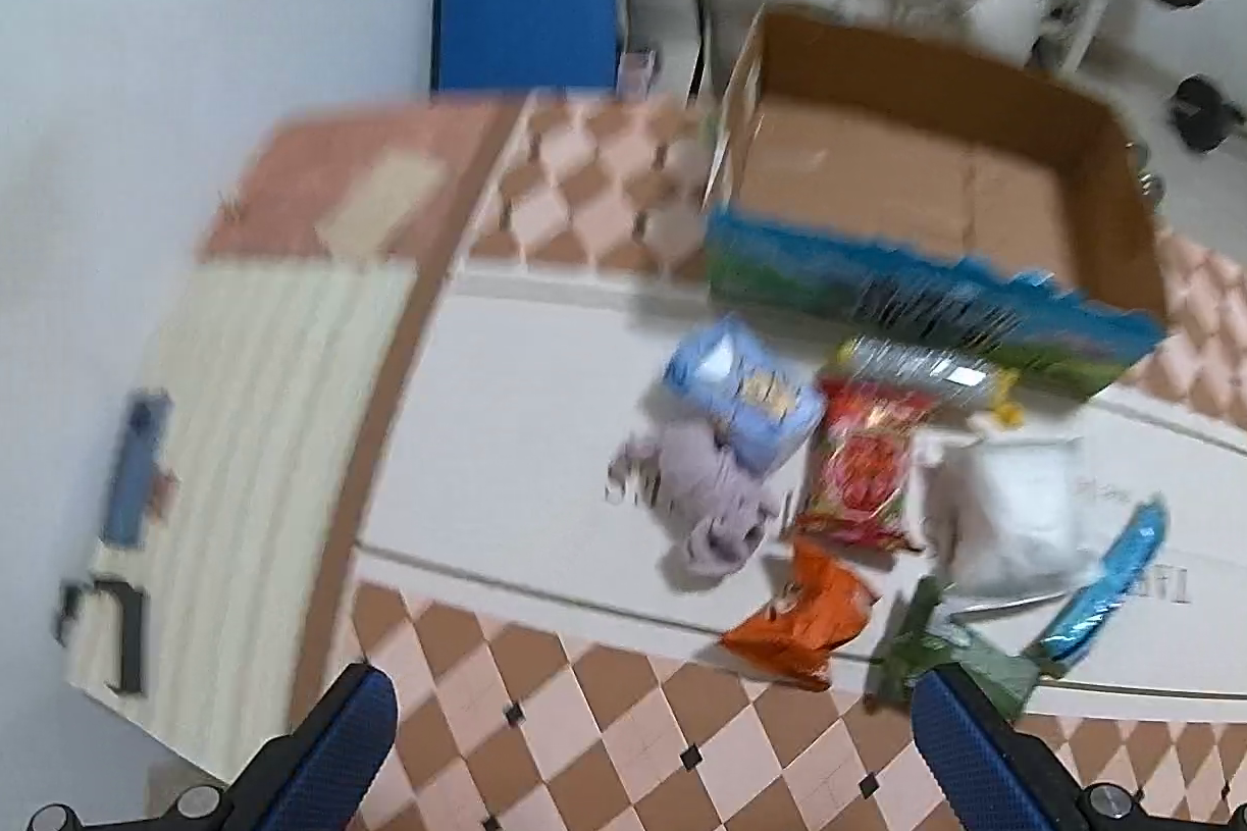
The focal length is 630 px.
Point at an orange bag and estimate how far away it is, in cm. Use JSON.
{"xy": [802, 618], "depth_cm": 34.3}
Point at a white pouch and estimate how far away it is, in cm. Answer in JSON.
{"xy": [1011, 506], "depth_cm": 34.4}
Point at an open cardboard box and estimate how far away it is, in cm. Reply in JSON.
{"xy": [935, 200], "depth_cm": 43.5}
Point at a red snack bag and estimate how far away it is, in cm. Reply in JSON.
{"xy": [864, 470], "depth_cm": 36.3}
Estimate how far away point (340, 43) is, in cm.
58.7
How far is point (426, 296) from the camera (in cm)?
45.2
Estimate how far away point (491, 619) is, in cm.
37.2
